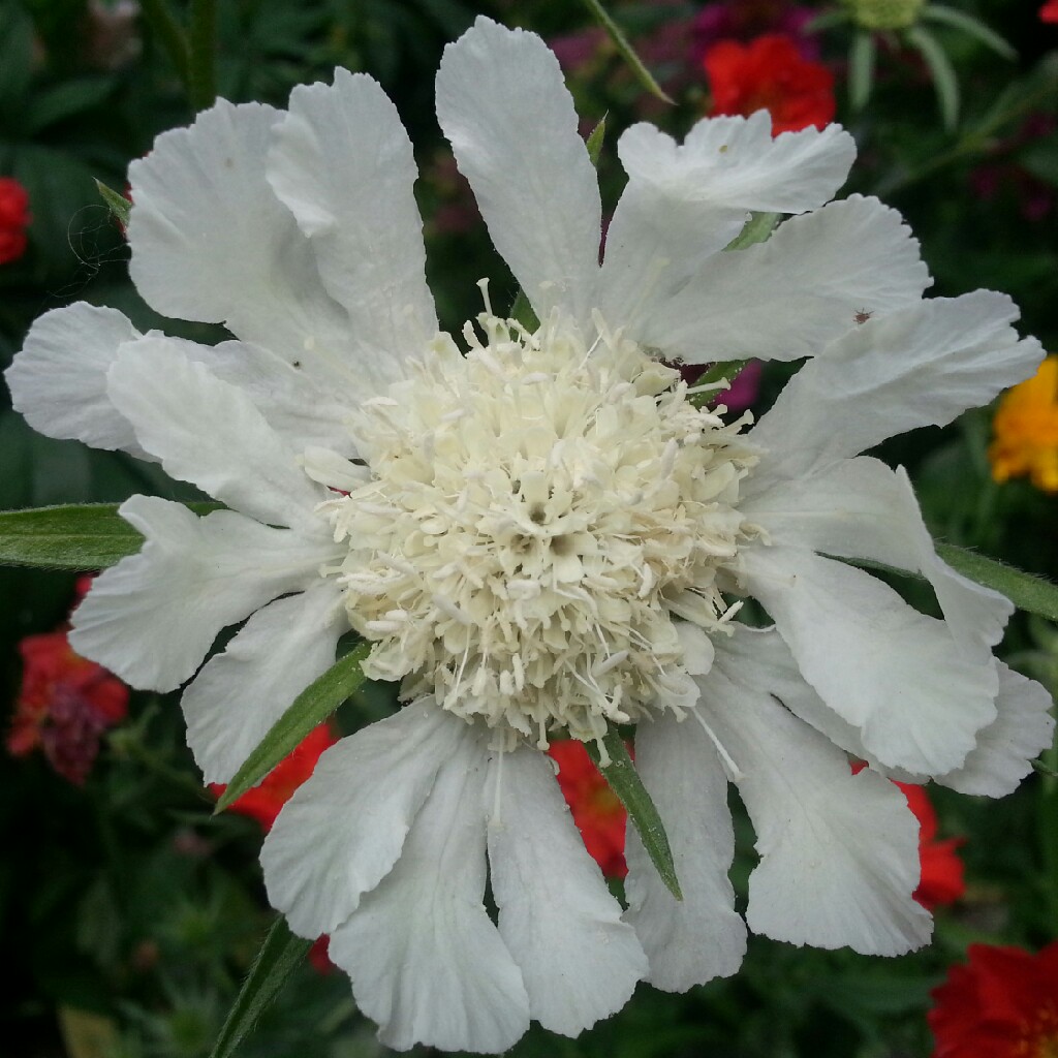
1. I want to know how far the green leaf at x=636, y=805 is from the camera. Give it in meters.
about 0.120 m
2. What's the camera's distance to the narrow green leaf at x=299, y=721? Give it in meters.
about 0.116 m
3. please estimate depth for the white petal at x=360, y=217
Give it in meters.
about 0.124 m
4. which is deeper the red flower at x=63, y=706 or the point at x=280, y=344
the red flower at x=63, y=706
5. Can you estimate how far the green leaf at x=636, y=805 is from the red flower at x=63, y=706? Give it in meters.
about 0.071 m
